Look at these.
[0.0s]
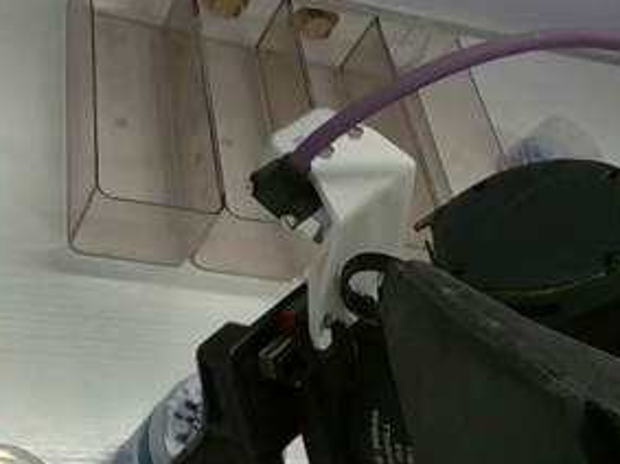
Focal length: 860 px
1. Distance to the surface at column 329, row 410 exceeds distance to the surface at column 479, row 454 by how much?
7.5 in
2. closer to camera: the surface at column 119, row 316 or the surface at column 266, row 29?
the surface at column 119, row 316
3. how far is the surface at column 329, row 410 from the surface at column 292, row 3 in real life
16.9 in
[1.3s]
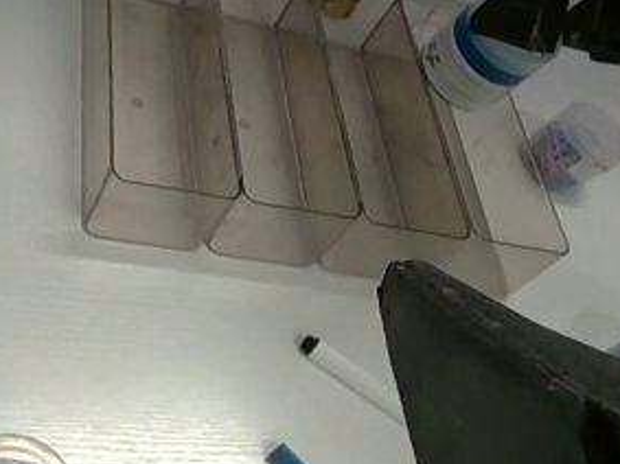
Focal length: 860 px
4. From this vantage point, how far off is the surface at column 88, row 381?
17.5 in
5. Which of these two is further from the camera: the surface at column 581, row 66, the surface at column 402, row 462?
the surface at column 581, row 66
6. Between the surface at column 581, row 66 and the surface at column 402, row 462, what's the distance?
19.6 in
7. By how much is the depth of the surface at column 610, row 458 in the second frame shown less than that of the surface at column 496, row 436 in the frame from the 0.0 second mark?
1.0 in
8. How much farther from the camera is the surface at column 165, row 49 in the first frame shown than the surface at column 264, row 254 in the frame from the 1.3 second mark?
4.0 in
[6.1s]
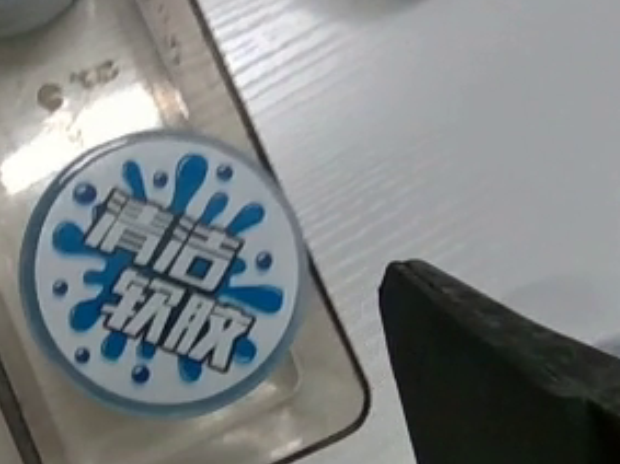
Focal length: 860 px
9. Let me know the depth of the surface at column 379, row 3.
11.1 in
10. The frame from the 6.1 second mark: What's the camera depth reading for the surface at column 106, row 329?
7.2 in
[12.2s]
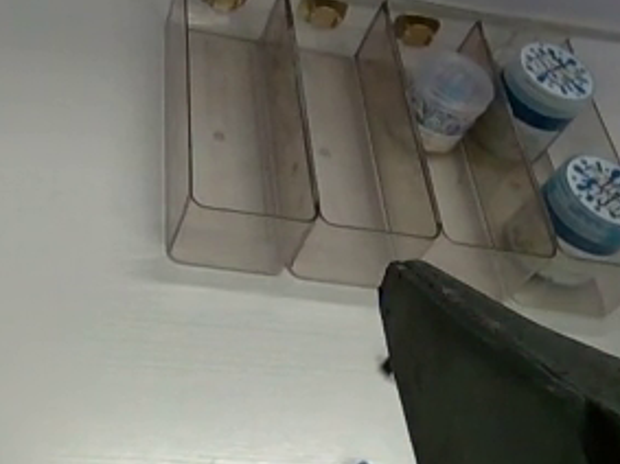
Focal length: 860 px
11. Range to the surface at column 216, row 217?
19.5 in
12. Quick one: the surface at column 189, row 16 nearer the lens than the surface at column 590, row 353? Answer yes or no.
no
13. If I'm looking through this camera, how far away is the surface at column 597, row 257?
23.3 in
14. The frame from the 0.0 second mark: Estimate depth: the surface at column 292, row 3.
26.1 in
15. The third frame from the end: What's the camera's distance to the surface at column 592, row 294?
26.8 in
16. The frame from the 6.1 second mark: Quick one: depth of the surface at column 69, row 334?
7.1 in
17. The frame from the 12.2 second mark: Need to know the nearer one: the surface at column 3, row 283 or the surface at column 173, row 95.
the surface at column 3, row 283
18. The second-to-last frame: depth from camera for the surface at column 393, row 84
11.0 in
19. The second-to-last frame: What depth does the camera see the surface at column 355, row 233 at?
10.8 in
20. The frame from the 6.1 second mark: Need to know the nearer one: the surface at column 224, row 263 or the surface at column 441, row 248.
the surface at column 224, row 263
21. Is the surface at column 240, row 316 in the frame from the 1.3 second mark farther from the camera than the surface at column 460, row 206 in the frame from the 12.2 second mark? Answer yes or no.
no
